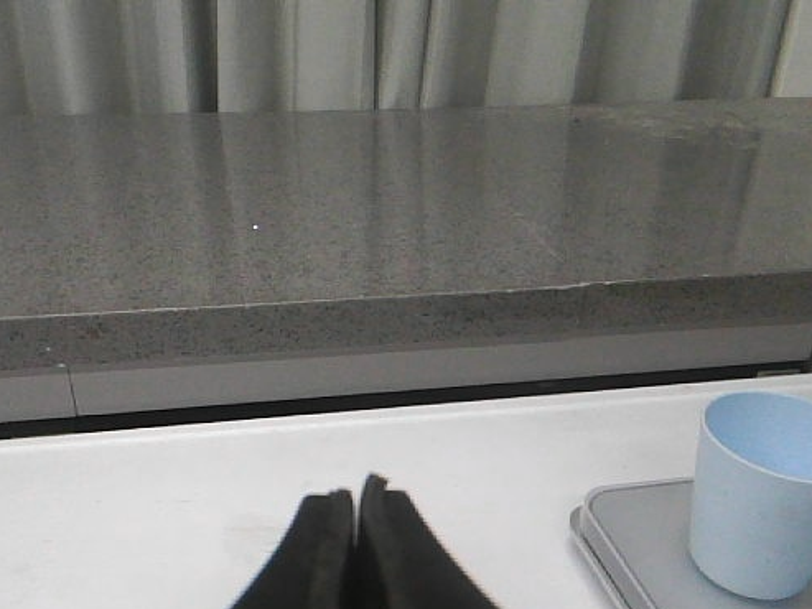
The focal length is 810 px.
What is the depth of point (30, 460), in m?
0.557
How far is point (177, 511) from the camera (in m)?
0.512
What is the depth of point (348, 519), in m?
0.114
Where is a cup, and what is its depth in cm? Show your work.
Location: (765, 502)
Edge pixels: (766, 598), (795, 398)
Size in the image = √((795 − 766)² + (598 − 398)²) = 202 px
Real size ≈ 9.8 cm
Depth = focal length × real size / size in the image = 810 × 9.8 / 202 = 39.3 cm
